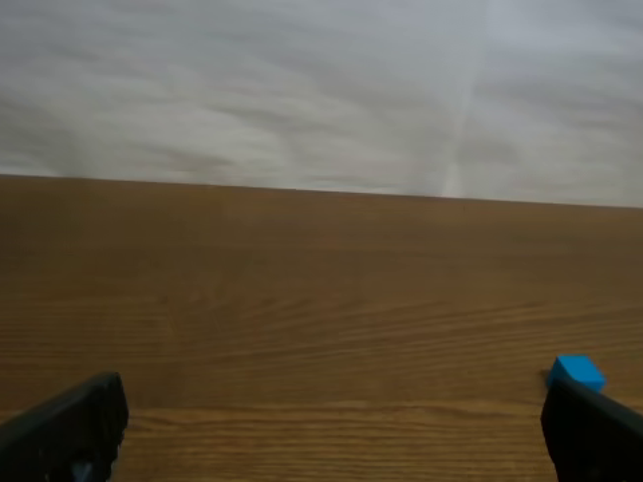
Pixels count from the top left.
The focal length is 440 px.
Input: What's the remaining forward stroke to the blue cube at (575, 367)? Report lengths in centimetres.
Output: 19.4 cm
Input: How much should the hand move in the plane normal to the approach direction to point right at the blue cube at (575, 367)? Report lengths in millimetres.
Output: 177 mm to the right; 160 mm down
